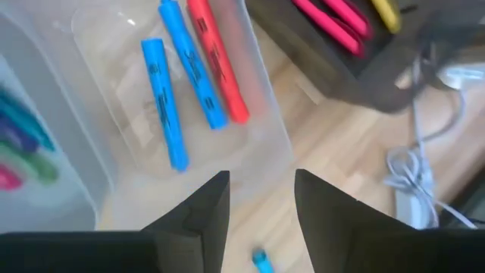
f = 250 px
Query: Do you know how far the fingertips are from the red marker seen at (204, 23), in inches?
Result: Approximately 6.4in.
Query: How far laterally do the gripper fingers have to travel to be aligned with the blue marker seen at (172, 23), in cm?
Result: Estimate: 6.9cm to the left.
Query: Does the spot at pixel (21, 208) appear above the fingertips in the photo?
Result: No.
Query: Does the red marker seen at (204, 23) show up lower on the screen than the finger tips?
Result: No.
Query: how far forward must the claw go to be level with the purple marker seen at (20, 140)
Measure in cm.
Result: 9.9cm or so.
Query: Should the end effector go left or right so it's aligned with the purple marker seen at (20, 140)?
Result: I'd say left.
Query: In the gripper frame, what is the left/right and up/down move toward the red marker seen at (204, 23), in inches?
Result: Move the gripper 1.6in to the left and 2.9in up.
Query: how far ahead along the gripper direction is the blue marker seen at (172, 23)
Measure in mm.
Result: I'd say 134mm.
